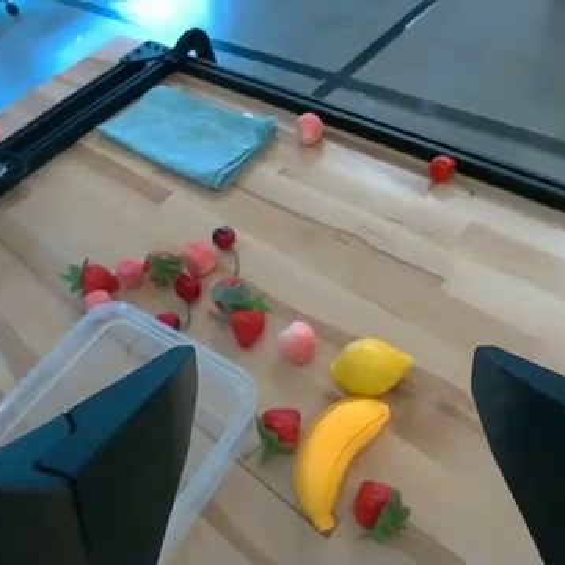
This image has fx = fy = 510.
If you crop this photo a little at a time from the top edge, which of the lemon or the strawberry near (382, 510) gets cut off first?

the lemon

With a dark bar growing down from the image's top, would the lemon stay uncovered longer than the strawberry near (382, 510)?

no

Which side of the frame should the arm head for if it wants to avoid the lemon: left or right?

left

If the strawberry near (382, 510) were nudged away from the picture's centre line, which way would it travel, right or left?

right

